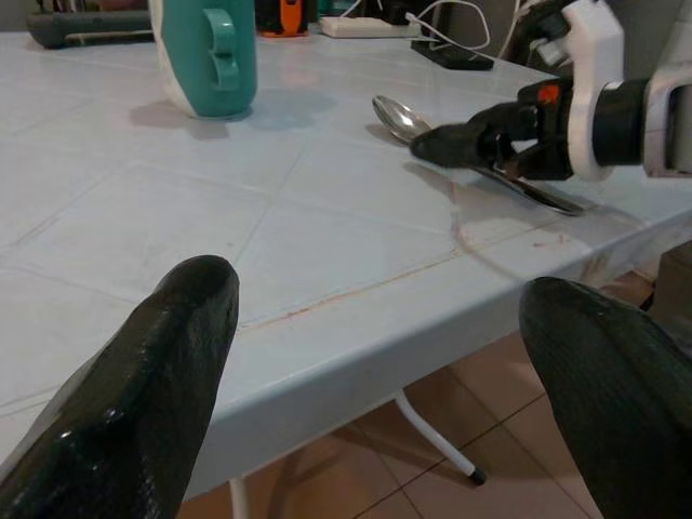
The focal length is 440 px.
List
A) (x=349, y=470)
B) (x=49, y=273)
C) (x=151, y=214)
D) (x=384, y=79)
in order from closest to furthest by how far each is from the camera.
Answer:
(x=49, y=273) < (x=151, y=214) < (x=384, y=79) < (x=349, y=470)

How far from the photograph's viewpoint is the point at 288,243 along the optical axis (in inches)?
9.23

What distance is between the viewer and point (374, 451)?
2.934 feet

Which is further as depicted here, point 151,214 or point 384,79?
point 384,79

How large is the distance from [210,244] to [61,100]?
0.957 feet

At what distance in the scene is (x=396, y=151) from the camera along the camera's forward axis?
34.3 centimetres

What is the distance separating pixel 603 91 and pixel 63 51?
618 millimetres

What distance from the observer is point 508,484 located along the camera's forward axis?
2.817ft

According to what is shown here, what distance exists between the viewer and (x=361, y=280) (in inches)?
8.46

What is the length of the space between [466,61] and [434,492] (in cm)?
77.4

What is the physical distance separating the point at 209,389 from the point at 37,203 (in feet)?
0.77

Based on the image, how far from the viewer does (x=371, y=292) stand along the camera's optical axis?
0.21 m

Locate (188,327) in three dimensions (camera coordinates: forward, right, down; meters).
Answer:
(0.071, -0.027, 0.011)

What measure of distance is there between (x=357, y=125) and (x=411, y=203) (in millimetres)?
139

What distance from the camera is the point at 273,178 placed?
291 mm

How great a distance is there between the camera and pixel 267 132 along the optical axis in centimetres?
35.8

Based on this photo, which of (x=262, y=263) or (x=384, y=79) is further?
(x=384, y=79)

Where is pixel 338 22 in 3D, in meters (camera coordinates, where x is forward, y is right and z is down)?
(0.747, -0.022, -0.410)

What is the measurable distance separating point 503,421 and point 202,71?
0.92 m

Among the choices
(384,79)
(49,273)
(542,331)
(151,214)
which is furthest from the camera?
(384,79)

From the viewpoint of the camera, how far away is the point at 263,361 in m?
0.17

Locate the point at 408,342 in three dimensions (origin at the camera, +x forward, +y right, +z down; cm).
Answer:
(19.5, 2.5, 3.7)

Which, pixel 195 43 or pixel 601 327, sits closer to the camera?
pixel 601 327
